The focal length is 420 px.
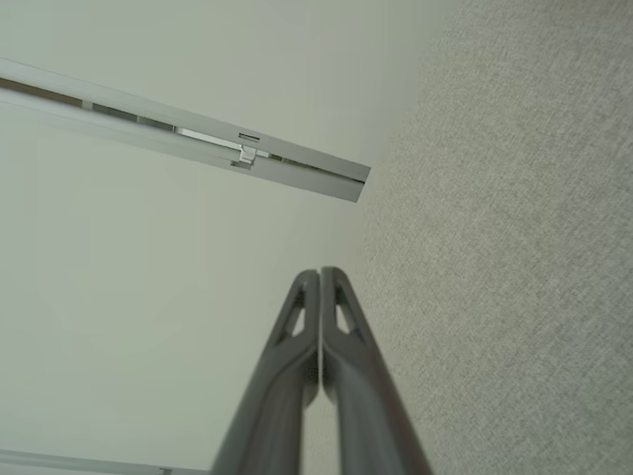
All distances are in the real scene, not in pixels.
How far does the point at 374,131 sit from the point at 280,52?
0.677 feet

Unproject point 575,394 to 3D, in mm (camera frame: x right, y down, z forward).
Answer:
(100, 61, 162)

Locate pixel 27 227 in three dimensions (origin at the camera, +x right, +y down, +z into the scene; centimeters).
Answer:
(-53.8, -1.8, 75.9)

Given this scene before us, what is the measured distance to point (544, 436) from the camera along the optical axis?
170 mm

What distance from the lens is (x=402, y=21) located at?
2.137ft

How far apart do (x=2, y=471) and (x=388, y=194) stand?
138.7 cm

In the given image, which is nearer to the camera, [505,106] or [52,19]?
[505,106]

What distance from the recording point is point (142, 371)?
0.990 meters

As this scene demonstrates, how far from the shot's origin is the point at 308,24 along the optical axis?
64.0cm

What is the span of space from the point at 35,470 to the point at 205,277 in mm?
843

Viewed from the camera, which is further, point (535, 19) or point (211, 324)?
point (211, 324)

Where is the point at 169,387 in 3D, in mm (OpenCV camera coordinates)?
(-368, 376, 1030)

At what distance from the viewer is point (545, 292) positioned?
185 millimetres

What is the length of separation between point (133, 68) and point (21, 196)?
1.040ft

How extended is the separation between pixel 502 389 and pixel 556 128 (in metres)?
0.125

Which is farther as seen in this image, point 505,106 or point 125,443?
point 125,443

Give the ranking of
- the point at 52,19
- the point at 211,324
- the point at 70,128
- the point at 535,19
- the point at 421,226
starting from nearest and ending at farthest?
1. the point at 535,19
2. the point at 421,226
3. the point at 52,19
4. the point at 70,128
5. the point at 211,324

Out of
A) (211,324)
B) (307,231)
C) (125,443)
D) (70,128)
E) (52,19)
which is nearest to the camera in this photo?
(52,19)

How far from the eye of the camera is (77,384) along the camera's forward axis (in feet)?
3.238

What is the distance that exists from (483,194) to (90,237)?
0.759 m

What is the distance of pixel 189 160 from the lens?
2.402 feet

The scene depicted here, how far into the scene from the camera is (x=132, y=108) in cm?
67.6

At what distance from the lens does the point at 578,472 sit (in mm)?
155
